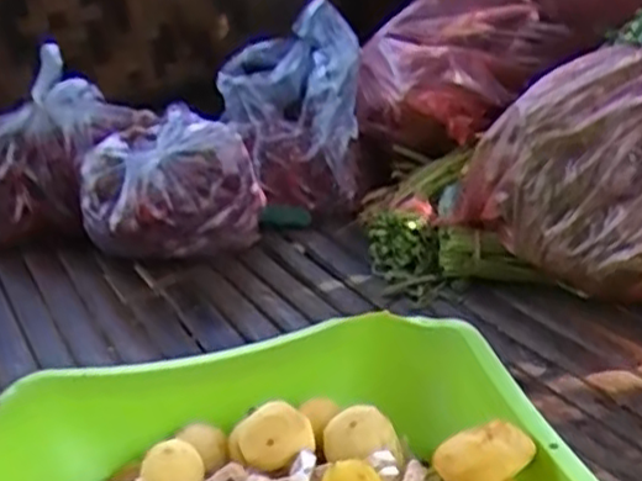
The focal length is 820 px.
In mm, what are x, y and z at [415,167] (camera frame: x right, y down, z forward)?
(96, -75, 836)

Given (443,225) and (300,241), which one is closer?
(443,225)

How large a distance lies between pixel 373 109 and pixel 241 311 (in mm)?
258

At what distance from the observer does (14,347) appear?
690 mm

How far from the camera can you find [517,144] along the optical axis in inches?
24.43

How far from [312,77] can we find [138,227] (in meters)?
0.262

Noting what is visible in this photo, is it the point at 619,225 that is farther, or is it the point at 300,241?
the point at 300,241

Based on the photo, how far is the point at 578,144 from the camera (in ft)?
1.921

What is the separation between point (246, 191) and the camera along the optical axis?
29.65 inches

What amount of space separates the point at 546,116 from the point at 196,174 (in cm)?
32.0

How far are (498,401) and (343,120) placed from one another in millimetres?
472

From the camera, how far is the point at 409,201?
2.397ft

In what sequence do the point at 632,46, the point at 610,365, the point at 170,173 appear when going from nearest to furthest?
1. the point at 610,365
2. the point at 632,46
3. the point at 170,173

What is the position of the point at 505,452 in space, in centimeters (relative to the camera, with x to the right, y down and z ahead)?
(8.2, 9.4, 36.5)

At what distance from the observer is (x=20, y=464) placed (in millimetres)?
423

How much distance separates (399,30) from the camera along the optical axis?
83.7cm

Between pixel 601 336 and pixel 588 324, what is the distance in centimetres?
1.4

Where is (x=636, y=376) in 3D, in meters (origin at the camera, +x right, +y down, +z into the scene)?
(0.211, 0.091, 0.550)

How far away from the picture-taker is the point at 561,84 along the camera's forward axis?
63.1 centimetres

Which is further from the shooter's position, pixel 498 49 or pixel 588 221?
pixel 498 49

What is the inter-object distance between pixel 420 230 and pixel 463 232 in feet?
0.133

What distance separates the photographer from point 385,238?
710 millimetres

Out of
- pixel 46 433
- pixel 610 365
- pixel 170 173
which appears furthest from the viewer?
pixel 170 173
